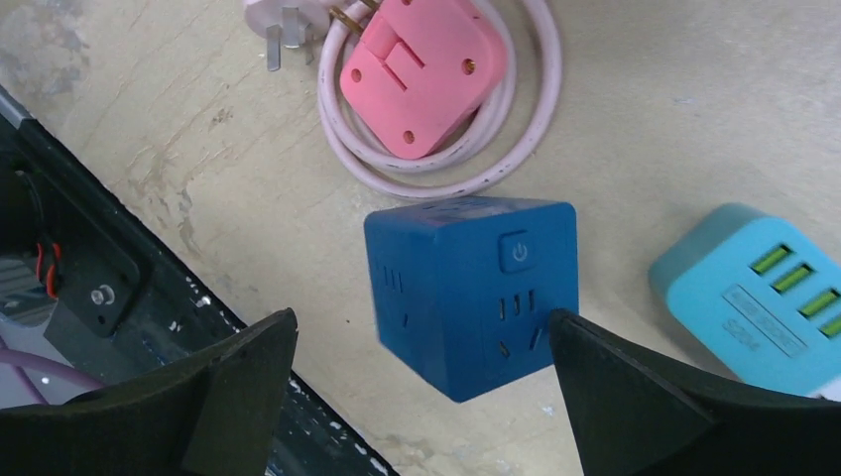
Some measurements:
<question>Does the teal power strip fall inside the right half of the frame?
1: no
2: yes</question>
<answer>2</answer>
<question>Suppose a fan blew on the teal power strip from the side that faces away from the centre of the picture. Which way would it get pushed, left or right?
1: right
2: left</question>
<answer>2</answer>
